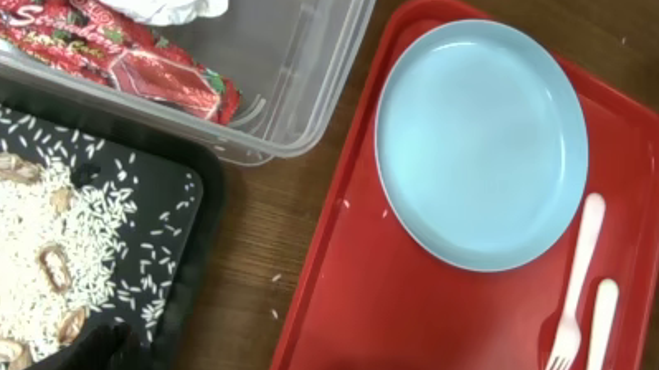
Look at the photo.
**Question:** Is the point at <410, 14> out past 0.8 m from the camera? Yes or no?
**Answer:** no

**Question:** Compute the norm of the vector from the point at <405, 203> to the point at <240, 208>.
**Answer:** around 0.111 m

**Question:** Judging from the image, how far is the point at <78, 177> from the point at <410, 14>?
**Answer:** around 0.237 m

